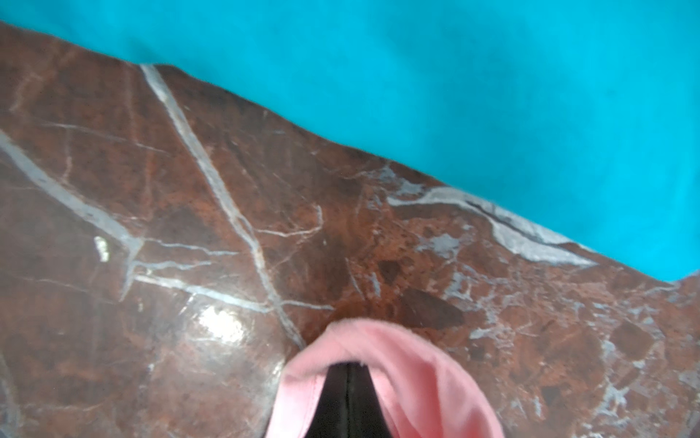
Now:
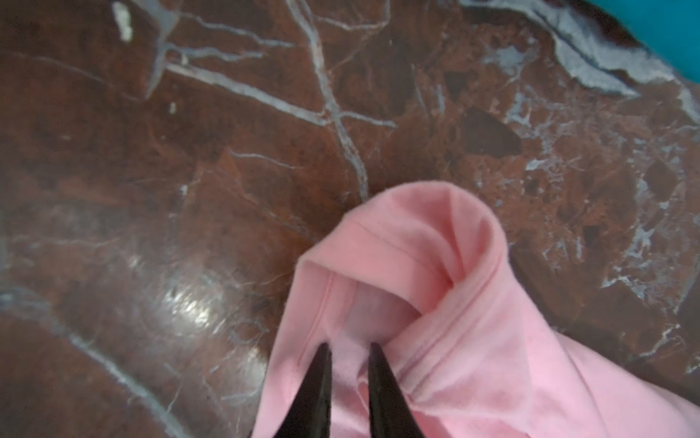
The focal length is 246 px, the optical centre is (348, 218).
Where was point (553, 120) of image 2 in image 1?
[497, 293]
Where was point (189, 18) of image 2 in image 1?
[151, 242]
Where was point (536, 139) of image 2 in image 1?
[479, 311]
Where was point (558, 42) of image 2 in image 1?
[495, 225]
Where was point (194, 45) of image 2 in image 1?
[156, 261]
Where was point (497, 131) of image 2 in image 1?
[436, 307]
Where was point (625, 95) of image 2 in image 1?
[578, 265]
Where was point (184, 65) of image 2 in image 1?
[148, 275]
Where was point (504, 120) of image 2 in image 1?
[443, 297]
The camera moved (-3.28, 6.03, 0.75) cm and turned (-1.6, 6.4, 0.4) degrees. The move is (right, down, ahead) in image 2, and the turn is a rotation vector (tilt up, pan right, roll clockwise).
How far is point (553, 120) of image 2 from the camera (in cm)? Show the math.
Same point in image 1: (497, 293)
Lens distortion: small
Corrected for the turn = (497, 293) rotated by (1.6, -6.4, -0.4) degrees = (461, 281)
Parallax in y = 281 − 120 = 161 px
Pixels from centre = 281 − 218 = 63 px
Depth = (focal length × move down − pixels from centre × move ahead) ÷ parallax = (246 × 6.03 − 63 × 0.75) ÷ 161 = (1483.38 − 47.25) ÷ 161 = 1436.13 ÷ 161 = 8.9 cm
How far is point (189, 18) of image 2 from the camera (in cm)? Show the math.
Same point in image 1: (151, 242)
Lens distortion: small, but non-square pixels can throw off triangulation
Depth ≈ 7.1 cm
